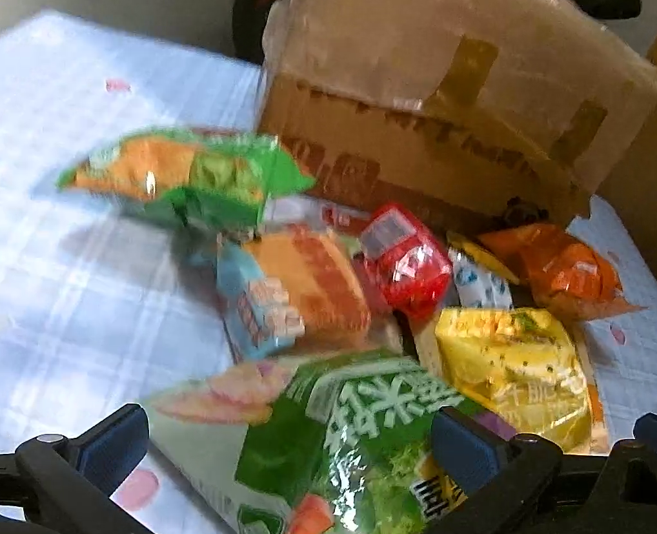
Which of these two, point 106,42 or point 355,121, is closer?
point 355,121

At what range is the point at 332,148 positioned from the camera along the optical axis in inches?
13.49

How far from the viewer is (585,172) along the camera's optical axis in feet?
1.167

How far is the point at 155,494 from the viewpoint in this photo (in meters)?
0.206

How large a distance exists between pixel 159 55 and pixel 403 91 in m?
0.388

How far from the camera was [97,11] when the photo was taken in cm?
106.0

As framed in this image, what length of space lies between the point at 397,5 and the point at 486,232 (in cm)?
20.7

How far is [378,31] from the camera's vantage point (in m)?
0.277

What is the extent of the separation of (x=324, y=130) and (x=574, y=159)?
0.662ft

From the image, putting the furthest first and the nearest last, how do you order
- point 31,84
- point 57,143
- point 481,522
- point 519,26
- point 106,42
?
point 106,42, point 31,84, point 57,143, point 519,26, point 481,522

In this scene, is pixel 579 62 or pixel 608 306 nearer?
pixel 579 62

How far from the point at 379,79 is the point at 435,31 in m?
0.051

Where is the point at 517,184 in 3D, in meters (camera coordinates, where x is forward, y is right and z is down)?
(0.365, 0.153, -0.067)

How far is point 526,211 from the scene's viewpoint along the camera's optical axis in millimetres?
384

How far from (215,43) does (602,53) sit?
1.463m

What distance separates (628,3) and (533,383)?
41.21 inches

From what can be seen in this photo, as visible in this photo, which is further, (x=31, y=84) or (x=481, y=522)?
(x=31, y=84)

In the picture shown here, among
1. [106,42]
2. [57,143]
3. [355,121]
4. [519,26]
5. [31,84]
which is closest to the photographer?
[519,26]

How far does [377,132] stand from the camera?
332 millimetres

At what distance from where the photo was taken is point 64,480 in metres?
0.070

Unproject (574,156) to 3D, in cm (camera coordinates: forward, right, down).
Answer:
(34.4, 19.8, -9.0)

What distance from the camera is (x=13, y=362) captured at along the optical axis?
0.225 metres

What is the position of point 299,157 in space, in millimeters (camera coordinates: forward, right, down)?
(347, -21, -81)
